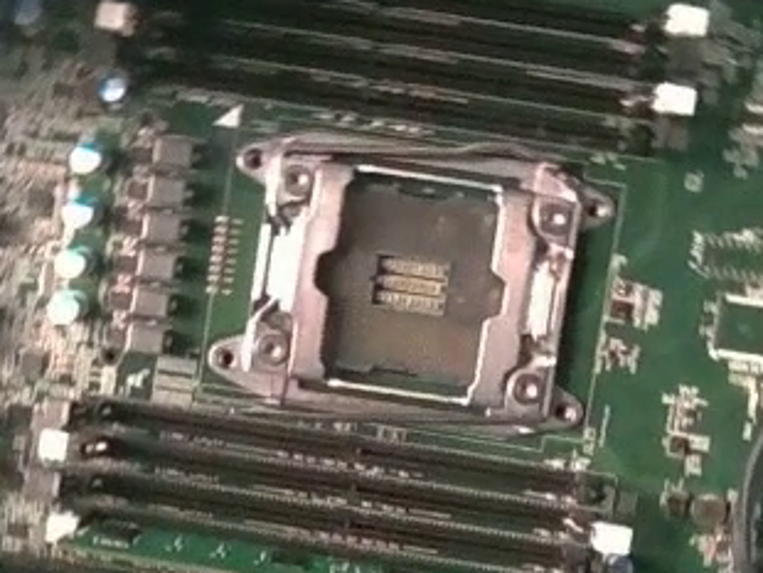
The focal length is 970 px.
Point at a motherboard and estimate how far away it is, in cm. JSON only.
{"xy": [360, 306], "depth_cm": 27.0}
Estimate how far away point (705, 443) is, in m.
0.27
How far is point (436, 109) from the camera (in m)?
0.27
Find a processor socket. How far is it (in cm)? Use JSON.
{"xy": [414, 269], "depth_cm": 27.1}
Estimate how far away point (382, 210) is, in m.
0.27
